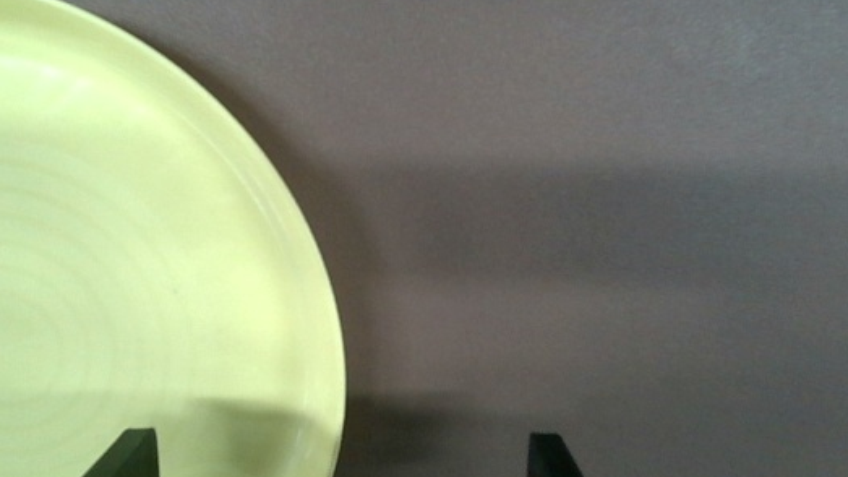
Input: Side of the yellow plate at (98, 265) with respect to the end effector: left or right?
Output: Left.
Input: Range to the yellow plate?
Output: It's roughly 16.1 centimetres from the lens.
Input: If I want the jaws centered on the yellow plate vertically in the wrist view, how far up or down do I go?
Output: Just 4.8 centimetres up.
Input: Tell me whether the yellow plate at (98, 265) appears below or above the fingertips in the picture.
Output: In the picture, the yellow plate at (98, 265) is above the fingertips.
